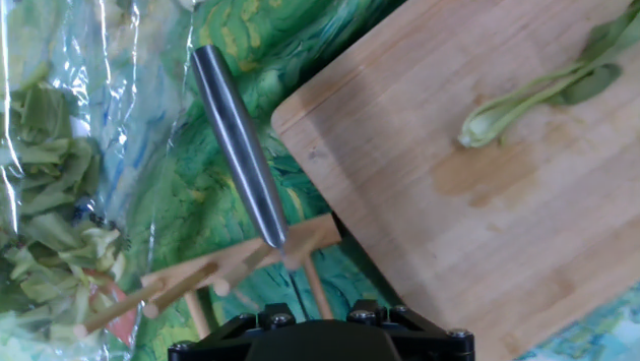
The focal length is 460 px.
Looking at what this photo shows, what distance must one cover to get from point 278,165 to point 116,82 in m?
0.139

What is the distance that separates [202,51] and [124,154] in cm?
14.1

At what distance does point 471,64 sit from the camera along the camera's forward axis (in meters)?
0.296

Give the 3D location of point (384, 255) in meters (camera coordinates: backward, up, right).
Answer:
(-0.318, -0.052, 0.045)

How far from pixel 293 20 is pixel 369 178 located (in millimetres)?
124

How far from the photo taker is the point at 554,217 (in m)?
0.298

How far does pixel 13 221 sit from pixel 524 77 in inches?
15.07

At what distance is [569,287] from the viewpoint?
0.301m

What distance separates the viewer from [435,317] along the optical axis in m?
0.315

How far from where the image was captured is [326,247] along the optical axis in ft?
1.117

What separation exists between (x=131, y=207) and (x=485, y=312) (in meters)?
0.271

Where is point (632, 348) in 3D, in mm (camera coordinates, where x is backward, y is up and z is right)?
(-313, -116, 216)

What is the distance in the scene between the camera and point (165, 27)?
1.125 ft

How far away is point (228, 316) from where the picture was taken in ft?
1.167

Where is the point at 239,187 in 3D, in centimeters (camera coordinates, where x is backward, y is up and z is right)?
(-25.3, -0.4, -4.4)

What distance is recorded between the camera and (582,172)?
293mm

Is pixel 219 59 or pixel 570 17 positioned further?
pixel 570 17

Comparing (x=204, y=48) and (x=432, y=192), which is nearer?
(x=204, y=48)

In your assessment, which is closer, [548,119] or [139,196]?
[548,119]

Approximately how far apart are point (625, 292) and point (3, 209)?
458 mm

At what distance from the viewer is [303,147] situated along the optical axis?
31.9 cm

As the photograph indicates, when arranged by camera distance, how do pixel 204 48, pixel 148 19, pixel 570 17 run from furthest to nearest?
pixel 148 19
pixel 570 17
pixel 204 48

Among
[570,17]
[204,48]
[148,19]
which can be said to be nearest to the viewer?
[204,48]
